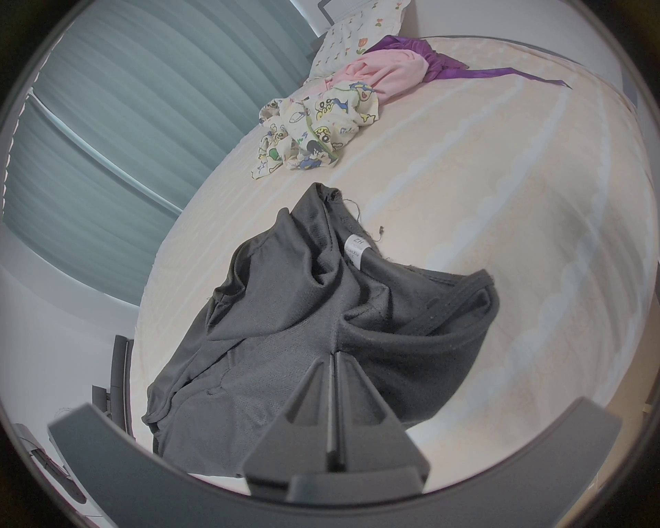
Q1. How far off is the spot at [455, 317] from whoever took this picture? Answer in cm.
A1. 8.2

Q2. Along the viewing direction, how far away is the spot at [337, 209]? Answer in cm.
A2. 16.8

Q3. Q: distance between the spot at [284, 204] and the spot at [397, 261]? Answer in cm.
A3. 17.3

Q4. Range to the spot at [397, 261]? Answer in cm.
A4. 12.4

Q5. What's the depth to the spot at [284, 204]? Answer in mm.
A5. 232

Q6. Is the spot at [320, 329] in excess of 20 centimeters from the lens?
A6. no

